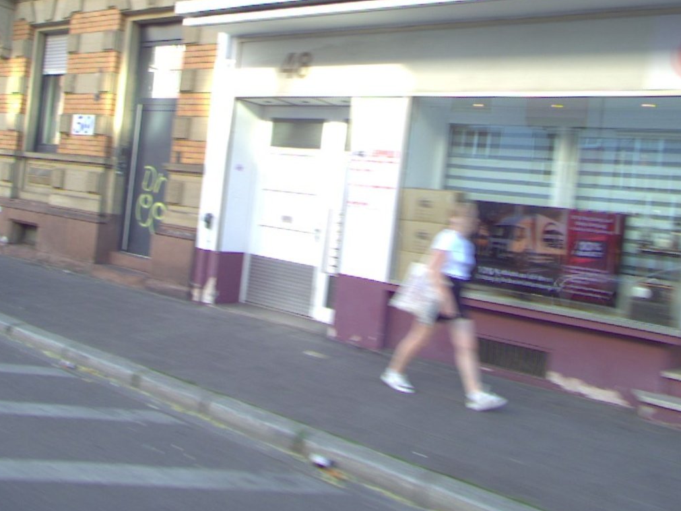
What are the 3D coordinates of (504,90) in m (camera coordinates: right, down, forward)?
(1.54, -1.50, 6.31)

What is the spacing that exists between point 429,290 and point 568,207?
7.46 feet

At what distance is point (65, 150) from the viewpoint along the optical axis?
10.1 meters

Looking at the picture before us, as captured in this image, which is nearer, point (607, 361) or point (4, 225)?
point (607, 361)

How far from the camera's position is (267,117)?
339 inches

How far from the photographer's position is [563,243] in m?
6.37

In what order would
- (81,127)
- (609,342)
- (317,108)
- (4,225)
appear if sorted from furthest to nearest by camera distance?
(4,225)
(81,127)
(317,108)
(609,342)

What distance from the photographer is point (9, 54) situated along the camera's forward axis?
36.1ft

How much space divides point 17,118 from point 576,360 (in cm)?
947

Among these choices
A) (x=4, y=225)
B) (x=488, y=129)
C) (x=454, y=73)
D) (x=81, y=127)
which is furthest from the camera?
(x=4, y=225)

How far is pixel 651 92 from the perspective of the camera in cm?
567

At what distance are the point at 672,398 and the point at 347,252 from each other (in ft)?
10.7

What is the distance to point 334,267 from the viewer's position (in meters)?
8.01

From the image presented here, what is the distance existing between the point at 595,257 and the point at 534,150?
1465 mm

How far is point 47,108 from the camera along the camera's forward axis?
11061 millimetres

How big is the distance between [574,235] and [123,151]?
21.3 ft

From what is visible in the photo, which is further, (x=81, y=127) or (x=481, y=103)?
(x=81, y=127)

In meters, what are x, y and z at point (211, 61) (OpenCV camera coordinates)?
(-1.68, -2.43, 8.44)

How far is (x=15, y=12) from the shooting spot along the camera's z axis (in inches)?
432

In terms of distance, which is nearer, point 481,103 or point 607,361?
point 607,361

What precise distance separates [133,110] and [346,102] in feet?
12.8

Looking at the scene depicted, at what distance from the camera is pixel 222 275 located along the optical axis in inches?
330

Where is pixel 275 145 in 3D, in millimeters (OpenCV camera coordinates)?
(-858, -1403, 8673)
